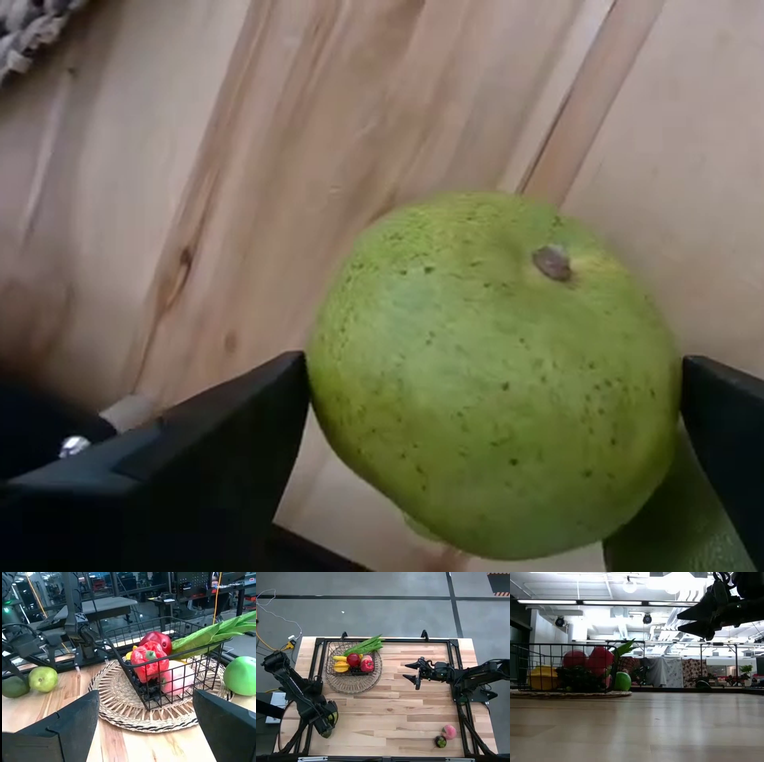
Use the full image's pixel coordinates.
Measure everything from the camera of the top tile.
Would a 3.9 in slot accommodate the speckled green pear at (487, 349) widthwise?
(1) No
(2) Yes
(2)
